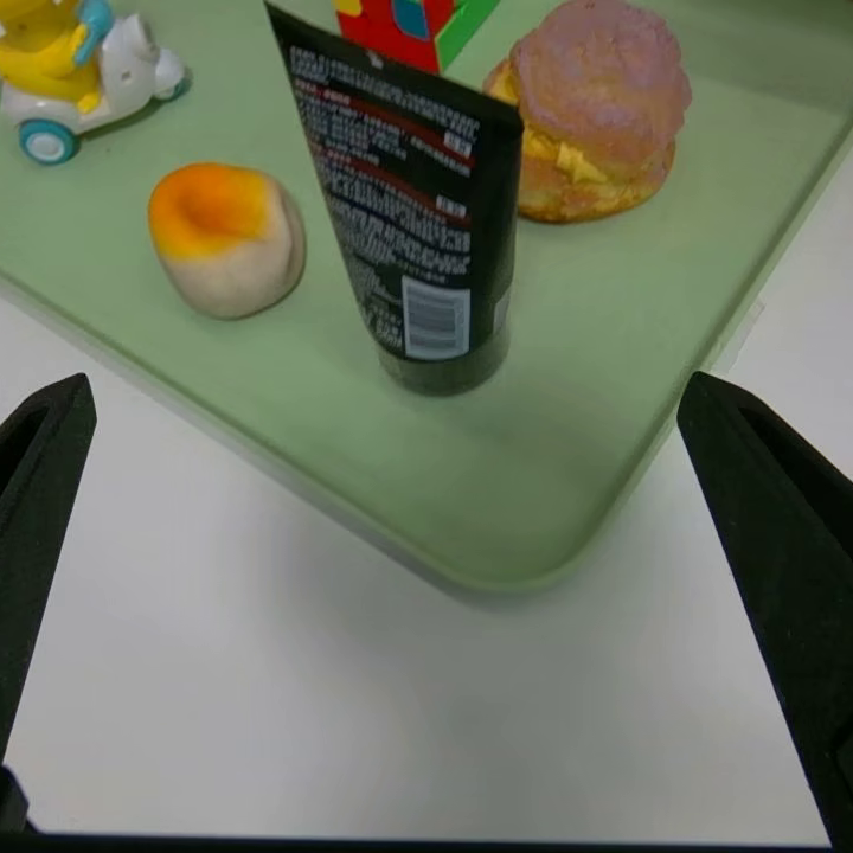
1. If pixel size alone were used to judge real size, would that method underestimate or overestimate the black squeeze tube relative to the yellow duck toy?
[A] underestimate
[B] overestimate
B
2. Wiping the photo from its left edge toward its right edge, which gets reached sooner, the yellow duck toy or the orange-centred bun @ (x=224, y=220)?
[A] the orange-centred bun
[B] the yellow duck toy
B
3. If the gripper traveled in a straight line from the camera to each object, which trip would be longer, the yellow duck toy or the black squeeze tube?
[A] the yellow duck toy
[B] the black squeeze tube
A
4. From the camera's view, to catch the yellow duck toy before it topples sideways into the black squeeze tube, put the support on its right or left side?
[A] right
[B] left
A
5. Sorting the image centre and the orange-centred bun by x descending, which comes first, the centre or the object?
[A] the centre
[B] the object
A
